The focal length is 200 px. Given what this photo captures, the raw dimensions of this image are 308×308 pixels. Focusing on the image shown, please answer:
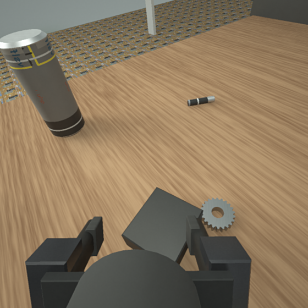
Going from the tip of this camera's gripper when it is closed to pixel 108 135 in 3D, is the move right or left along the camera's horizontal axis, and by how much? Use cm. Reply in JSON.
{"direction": "left", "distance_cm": 6.2}

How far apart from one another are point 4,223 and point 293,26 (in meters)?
0.757

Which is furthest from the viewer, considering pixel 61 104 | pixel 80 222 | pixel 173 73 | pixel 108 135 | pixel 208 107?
pixel 173 73

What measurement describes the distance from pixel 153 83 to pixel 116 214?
0.908 feet

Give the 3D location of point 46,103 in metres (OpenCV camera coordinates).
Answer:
(-0.139, -0.066, 0.254)

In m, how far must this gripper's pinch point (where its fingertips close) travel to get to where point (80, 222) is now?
0.088

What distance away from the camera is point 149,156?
0.851ft

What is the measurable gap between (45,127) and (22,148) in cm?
4.9

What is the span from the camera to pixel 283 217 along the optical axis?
19.0 centimetres

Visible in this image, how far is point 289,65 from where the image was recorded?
0.390m

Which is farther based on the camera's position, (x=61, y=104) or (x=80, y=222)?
(x=61, y=104)

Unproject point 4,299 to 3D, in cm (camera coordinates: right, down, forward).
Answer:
(-12.6, 12.2, 16.5)

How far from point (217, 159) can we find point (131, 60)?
0.360 meters

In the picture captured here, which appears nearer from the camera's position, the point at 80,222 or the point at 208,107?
the point at 80,222

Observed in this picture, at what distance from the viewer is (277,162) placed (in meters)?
0.234

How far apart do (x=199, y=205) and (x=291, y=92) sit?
0.880 feet

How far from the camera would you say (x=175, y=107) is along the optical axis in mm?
330

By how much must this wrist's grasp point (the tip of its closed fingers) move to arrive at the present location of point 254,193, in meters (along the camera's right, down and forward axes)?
(0.114, -0.016, 0.057)

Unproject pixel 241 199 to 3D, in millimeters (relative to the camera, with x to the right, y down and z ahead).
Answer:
(92, 48, 207)

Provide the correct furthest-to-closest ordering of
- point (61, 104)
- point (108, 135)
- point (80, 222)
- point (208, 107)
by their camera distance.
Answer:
point (208, 107) > point (108, 135) > point (61, 104) > point (80, 222)

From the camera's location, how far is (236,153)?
25.0 cm

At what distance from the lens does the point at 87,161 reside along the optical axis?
26.4 centimetres

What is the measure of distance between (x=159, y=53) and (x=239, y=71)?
0.207 m

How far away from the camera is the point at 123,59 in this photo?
249.2 centimetres

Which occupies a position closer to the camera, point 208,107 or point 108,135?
point 108,135

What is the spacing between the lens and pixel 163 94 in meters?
0.360
